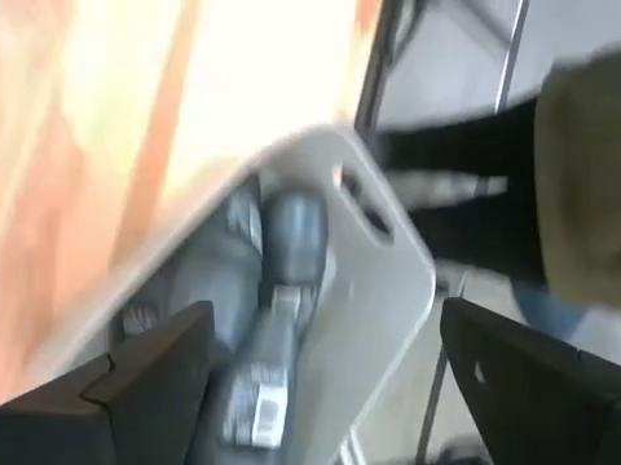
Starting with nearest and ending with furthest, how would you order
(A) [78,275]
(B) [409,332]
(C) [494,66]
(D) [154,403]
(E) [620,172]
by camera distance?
1. (D) [154,403]
2. (A) [78,275]
3. (B) [409,332]
4. (E) [620,172]
5. (C) [494,66]

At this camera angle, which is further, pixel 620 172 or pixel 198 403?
pixel 620 172

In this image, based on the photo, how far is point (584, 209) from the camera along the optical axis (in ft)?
1.873

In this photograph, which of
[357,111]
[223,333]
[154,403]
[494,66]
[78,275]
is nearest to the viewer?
[154,403]

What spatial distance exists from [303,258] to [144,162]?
105mm

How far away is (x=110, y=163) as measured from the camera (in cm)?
21.5

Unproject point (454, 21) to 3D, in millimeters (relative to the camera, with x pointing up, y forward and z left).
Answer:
(835, 1673, -568)

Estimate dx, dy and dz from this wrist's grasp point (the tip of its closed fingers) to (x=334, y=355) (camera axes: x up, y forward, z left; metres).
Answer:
(-0.054, 0.143, -0.008)

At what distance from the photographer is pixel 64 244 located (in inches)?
8.10

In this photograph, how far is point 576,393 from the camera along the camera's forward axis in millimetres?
64

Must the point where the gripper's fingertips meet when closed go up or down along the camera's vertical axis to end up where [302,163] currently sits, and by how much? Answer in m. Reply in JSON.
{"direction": "up", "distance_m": 0.058}

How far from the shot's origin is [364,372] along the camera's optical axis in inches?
9.34

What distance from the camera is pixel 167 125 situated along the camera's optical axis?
0.759 ft

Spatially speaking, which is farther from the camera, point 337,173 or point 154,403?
point 337,173

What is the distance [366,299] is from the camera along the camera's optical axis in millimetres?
271

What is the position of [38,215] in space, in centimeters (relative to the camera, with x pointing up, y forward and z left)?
(0.8, 19.8, 13.2)

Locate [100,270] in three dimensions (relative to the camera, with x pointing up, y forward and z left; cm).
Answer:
(-2.0, 21.7, 11.1)

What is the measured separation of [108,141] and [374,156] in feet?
0.622

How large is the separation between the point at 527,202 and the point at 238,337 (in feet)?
2.073

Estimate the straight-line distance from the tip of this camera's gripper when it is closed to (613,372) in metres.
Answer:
0.060

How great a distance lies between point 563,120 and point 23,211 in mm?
656

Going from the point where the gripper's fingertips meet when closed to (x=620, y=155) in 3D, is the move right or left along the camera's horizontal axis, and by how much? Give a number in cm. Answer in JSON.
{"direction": "right", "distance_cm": 37.9}

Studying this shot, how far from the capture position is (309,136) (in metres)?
0.202

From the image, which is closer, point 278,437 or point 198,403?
point 198,403

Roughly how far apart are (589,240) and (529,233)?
0.108m

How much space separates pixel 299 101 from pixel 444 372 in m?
1.959

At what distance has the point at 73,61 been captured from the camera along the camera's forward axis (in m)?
0.201
